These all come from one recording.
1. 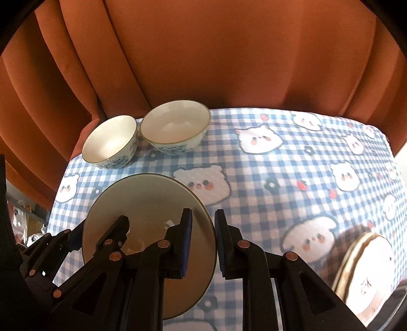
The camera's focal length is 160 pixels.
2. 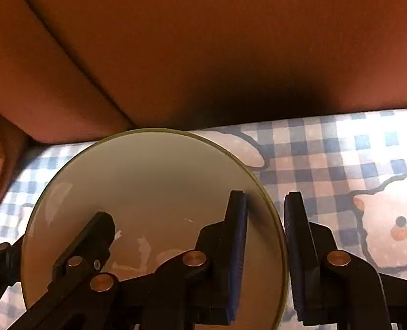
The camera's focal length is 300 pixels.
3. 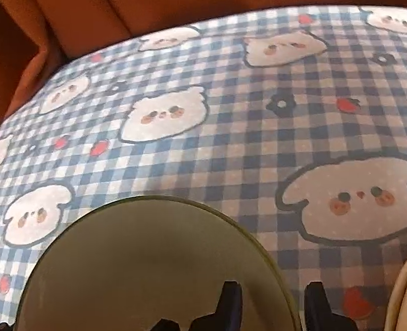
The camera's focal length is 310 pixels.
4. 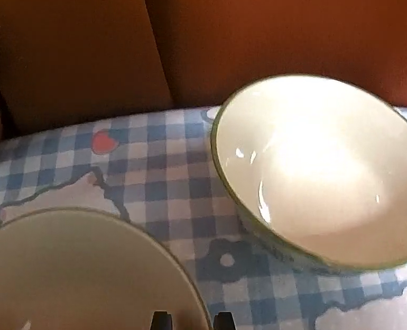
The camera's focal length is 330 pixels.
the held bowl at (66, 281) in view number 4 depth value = 13.2 cm.
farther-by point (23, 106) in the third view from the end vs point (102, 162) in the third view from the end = 9.1 cm.
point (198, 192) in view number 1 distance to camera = 25.9 cm.
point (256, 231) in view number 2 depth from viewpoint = 12.1 cm.
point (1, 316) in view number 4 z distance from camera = 11.8 cm.
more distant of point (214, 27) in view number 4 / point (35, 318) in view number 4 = Point (214, 27) in view number 4.
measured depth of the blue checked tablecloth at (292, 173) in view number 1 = 26.4 cm.
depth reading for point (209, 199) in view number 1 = 25.1 cm.
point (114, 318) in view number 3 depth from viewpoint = 12.9 cm.
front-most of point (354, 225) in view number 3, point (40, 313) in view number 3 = Point (40, 313) in view number 3.
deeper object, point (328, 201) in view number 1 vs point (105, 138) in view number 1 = Point (105, 138) in view number 1.
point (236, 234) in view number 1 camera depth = 8.8 cm.
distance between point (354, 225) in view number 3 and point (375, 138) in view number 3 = 8.7 cm.
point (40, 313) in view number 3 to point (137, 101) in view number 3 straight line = 29.2 cm.
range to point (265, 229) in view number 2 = 11.4 cm.
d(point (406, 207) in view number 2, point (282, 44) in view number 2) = 16.7 cm.
